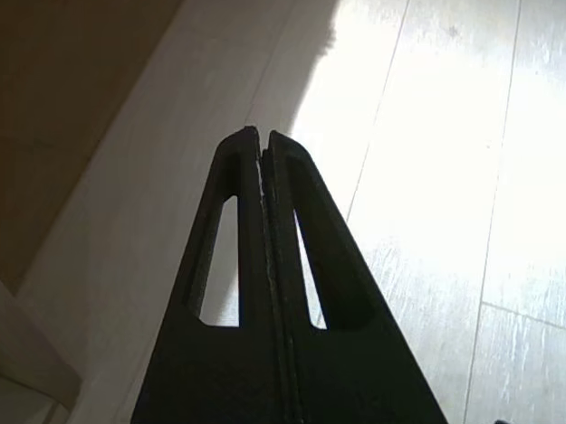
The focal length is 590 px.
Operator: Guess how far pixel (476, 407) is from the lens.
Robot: Measured from the camera, pixel (476, 407) is 72.3 cm away.
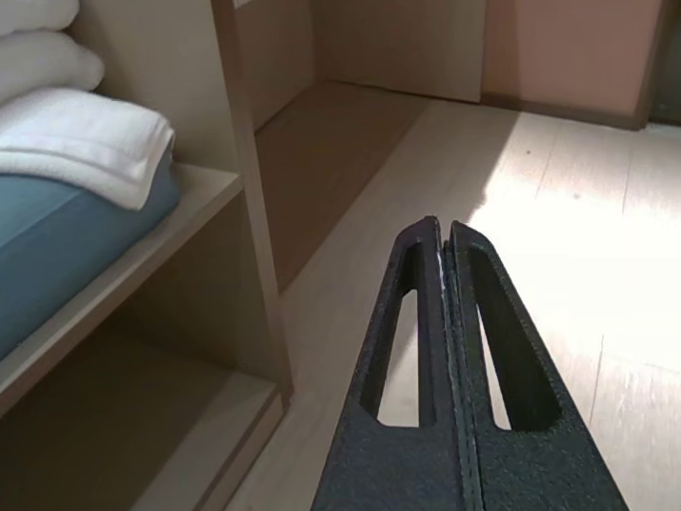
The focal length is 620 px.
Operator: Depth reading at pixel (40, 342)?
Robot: The camera depth at pixel (40, 342) is 49.4 cm.
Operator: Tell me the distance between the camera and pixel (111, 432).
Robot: By my estimate, pixel (111, 432) is 85.4 cm from the camera.
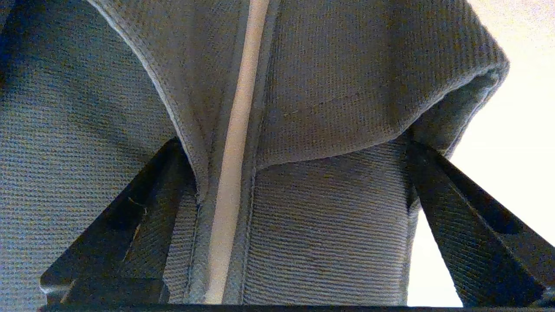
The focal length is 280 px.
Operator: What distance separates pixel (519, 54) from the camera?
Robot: From where the picture was taken, pixel (519, 54) is about 16.6 cm away.
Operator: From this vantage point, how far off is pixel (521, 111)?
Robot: Pixel (521, 111) is at a depth of 16.5 cm.
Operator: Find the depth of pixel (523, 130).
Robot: Pixel (523, 130) lies at roughly 16.5 cm from the camera.
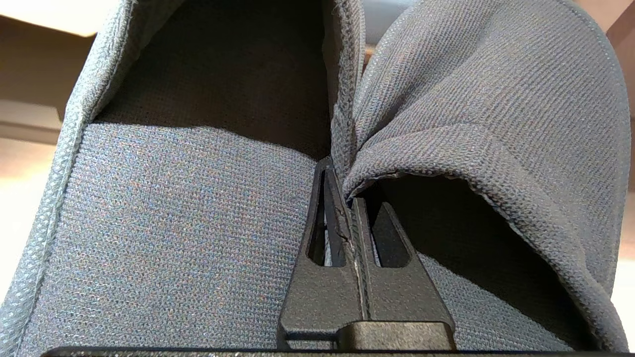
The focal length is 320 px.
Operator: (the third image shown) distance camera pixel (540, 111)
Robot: In camera coordinates, pixel (540, 111) has a depth of 16.7 cm.
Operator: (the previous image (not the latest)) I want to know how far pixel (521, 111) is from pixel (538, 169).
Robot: Measured in 3D, the distance from pixel (521, 111) to pixel (538, 169) is 3.7 cm.
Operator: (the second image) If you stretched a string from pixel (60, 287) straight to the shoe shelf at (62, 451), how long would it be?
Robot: The actual distance between pixel (60, 287) and the shoe shelf at (62, 451) is close to 42.3 cm.
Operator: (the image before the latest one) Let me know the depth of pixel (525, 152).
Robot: Along the camera's viewing axis, pixel (525, 152) is 16.5 cm out.
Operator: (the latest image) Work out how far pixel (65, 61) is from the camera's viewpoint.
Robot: The range from the camera to pixel (65, 61) is 87.9 cm.
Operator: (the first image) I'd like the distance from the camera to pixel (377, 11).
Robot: The camera depth at pixel (377, 11) is 101.0 cm.
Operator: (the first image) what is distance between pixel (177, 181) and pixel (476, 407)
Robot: From pixel (177, 181) to pixel (476, 407) it is 46.5 cm.
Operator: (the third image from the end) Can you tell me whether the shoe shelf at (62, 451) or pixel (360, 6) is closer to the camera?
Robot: For the shoe shelf at (62, 451) versus pixel (360, 6), closer to the camera is the shoe shelf at (62, 451).
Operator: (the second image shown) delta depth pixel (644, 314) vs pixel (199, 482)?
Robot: Behind pixel (199, 482), at a greater camera distance, sits pixel (644, 314), by 26.2 cm.
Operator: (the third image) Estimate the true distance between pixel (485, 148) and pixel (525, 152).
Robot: A straight line from pixel (485, 148) to pixel (525, 152) would be 2.8 cm long.
